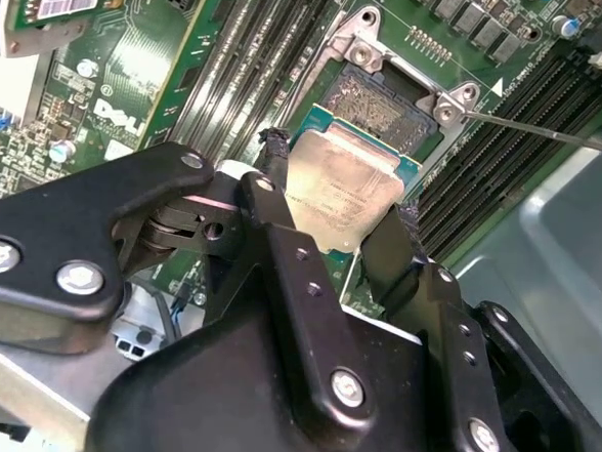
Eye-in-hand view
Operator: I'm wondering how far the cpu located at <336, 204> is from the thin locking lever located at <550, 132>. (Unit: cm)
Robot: 7.6
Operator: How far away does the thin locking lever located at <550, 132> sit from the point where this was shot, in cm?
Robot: 13.4
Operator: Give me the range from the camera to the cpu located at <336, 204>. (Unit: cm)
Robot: 14.7
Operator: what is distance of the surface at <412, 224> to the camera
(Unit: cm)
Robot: 14.3
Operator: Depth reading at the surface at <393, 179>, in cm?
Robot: 14.2
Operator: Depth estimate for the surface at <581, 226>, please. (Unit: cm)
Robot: 17.8
